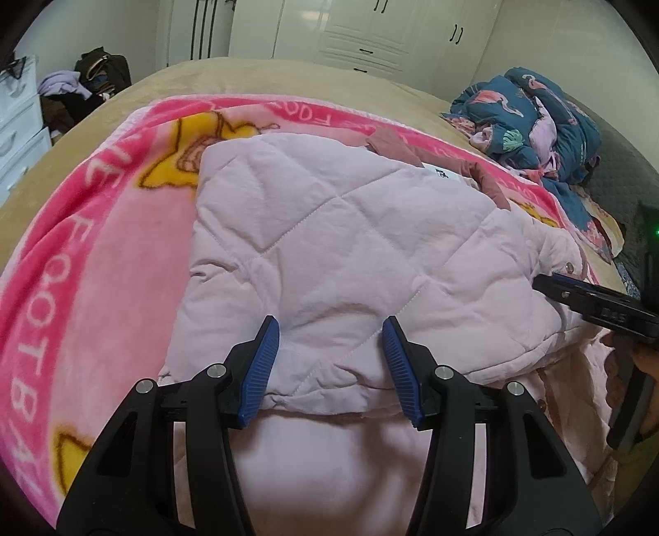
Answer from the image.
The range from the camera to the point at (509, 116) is 0.60 meters.
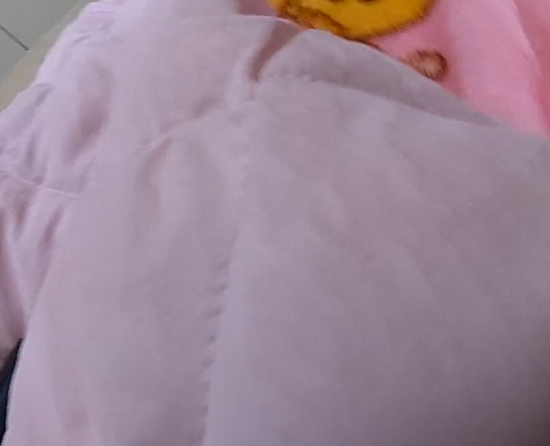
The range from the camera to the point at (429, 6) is 0.19 meters.
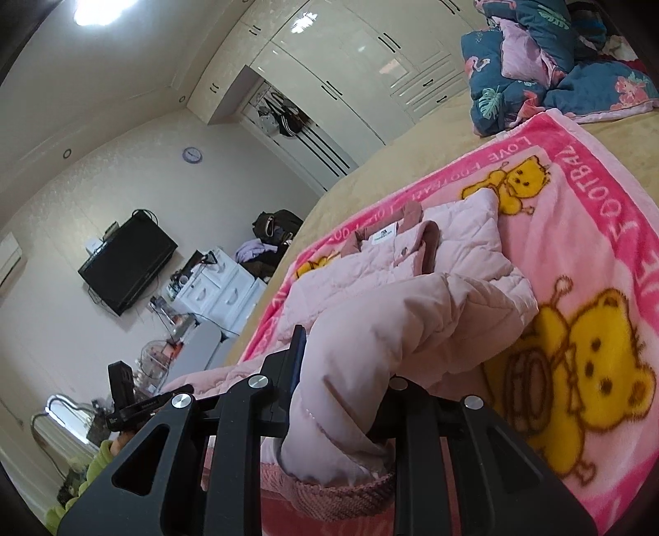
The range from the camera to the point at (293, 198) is 3.33 meters.
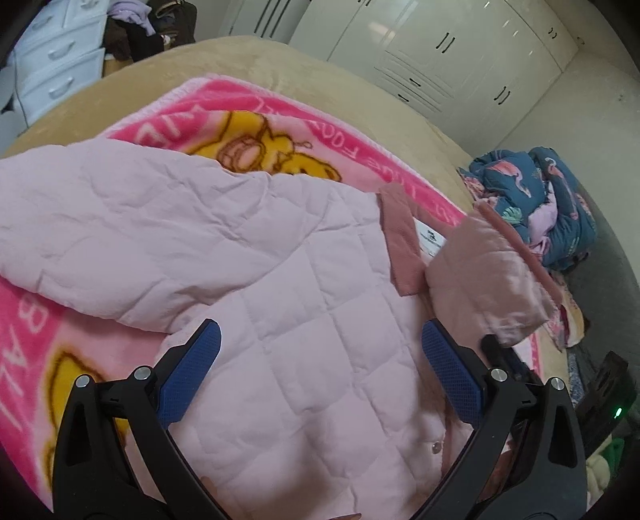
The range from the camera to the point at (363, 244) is 0.28 meters.
